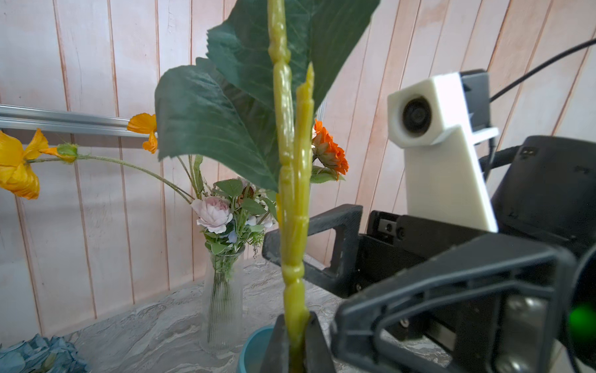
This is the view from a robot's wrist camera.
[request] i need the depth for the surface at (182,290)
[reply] 558 millimeters
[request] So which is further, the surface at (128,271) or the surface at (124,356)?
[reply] the surface at (128,271)
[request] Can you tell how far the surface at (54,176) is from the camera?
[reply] 390 millimeters
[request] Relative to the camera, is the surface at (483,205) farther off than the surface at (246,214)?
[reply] nope
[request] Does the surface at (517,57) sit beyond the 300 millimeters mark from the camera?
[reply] yep
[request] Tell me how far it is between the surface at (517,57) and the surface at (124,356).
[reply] 965 millimeters
